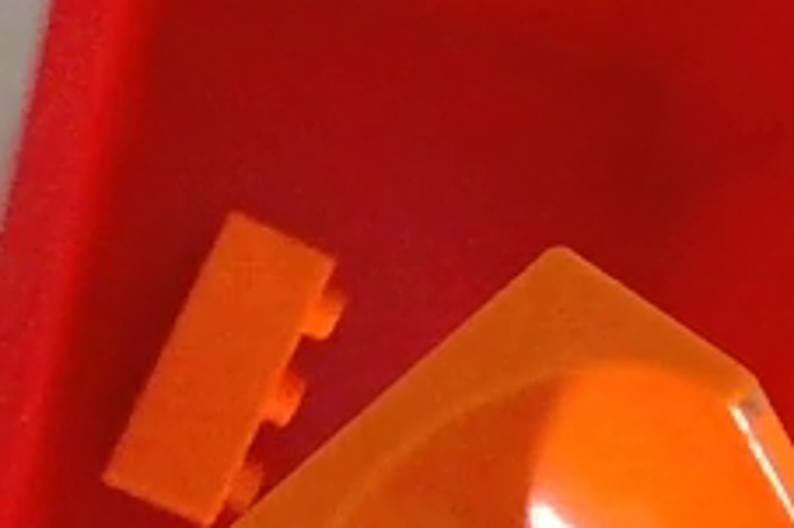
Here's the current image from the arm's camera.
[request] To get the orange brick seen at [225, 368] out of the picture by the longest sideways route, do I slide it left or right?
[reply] Right.
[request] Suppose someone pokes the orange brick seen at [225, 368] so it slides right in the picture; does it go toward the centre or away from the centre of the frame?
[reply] Toward the centre.
